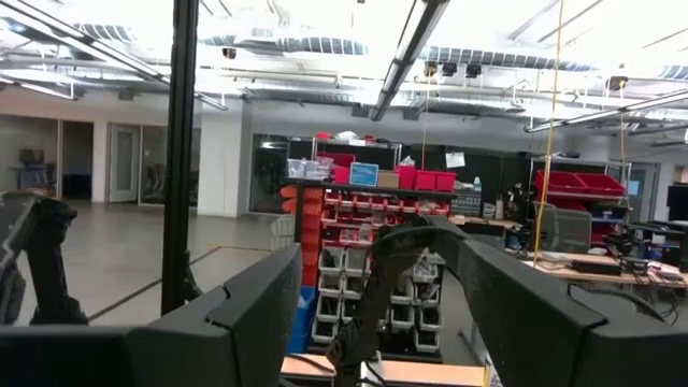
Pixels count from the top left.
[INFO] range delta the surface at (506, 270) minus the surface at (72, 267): -3.6 m
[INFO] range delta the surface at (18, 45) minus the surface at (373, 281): 3.8 m
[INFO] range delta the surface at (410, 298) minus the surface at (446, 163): -2.8 m
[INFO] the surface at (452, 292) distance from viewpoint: 3.8 m
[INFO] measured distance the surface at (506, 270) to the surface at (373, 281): 0.5 m
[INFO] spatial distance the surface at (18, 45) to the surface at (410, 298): 5.7 m
